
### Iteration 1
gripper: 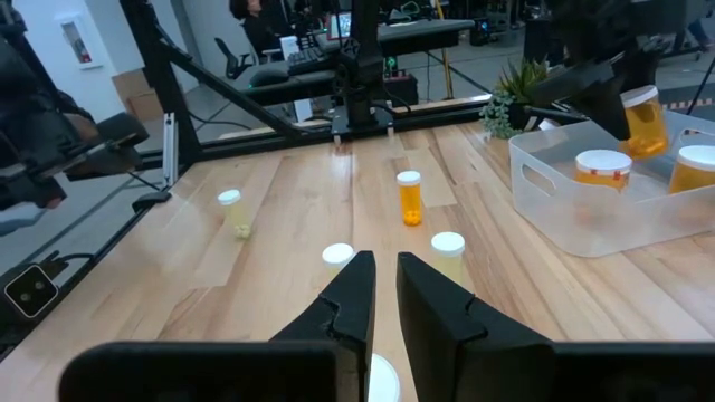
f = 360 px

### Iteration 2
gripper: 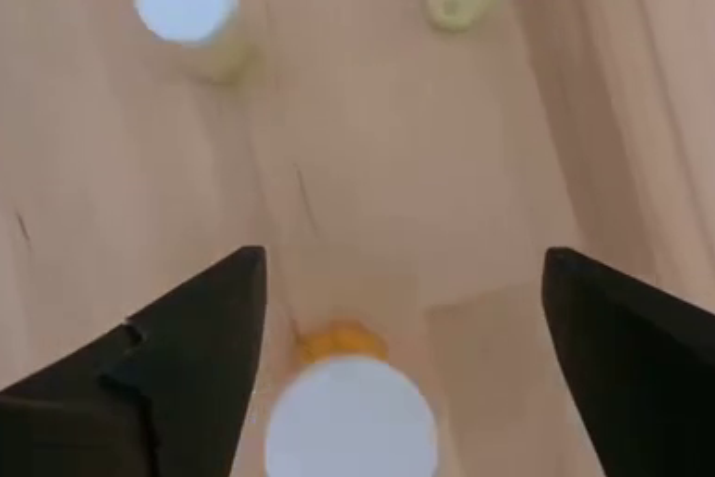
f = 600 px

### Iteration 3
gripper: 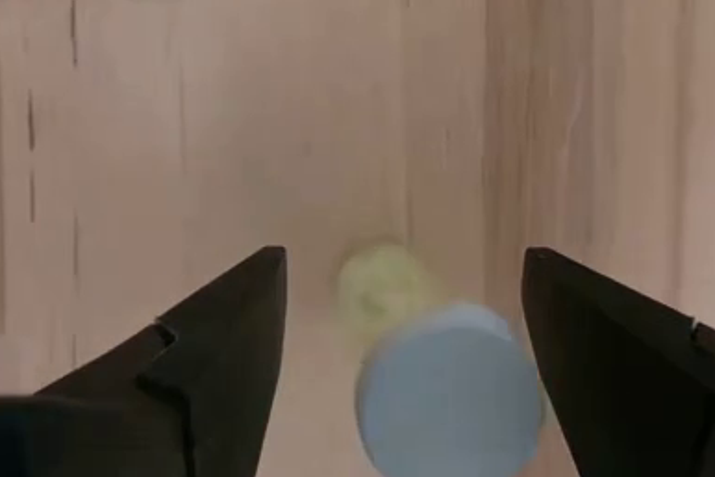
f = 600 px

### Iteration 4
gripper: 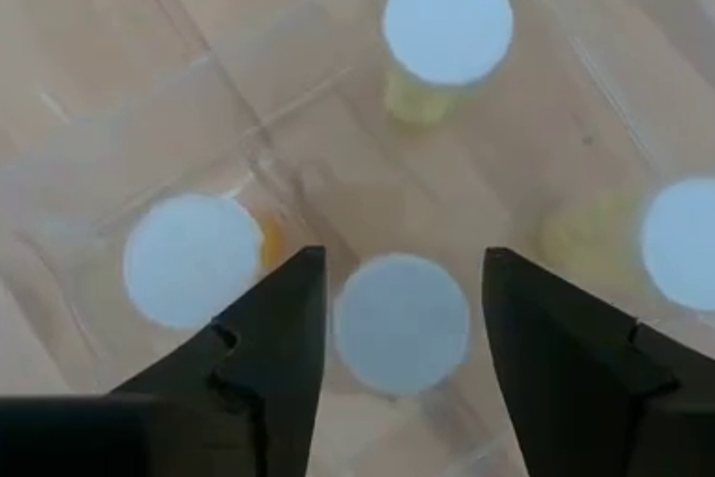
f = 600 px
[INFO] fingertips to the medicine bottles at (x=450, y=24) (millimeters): 47
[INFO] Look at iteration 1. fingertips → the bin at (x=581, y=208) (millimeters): 277
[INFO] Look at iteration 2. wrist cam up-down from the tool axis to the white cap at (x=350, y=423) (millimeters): down: 56
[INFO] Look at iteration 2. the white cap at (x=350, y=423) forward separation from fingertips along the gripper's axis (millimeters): 21
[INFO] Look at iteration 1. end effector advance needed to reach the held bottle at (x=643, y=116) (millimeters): 289
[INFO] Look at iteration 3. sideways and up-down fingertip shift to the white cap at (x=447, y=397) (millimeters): right: 1, then down: 1
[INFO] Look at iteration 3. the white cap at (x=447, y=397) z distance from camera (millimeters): 79
